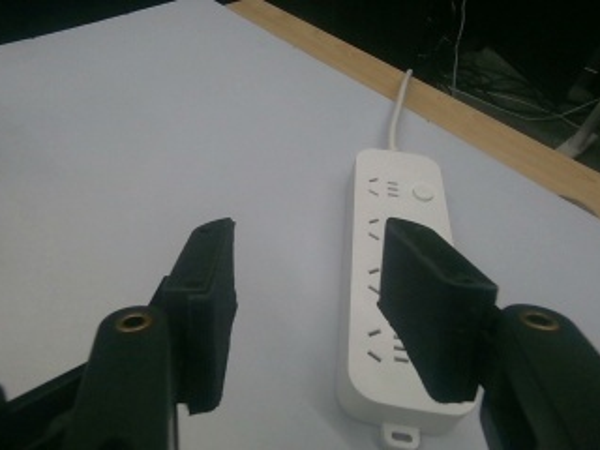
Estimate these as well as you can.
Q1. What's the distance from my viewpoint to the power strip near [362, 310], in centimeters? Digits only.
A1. 23.1

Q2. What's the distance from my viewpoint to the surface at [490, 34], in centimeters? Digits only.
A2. 176.1

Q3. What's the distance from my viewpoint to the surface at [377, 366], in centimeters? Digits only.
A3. 21.0

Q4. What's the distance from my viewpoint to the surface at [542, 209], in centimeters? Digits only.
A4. 35.3

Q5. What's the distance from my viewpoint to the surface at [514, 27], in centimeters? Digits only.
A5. 166.5

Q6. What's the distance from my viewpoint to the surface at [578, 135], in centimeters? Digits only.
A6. 148.1

